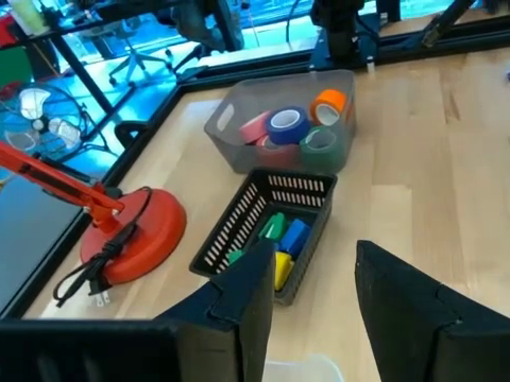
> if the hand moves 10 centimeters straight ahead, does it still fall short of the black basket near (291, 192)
Yes.
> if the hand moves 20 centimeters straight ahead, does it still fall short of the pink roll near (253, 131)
Yes.
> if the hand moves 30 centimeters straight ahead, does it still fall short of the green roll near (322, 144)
Yes.
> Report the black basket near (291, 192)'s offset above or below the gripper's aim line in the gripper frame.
Down 8.9 centimeters.
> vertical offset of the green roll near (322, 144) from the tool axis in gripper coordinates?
Down 4.2 centimeters.
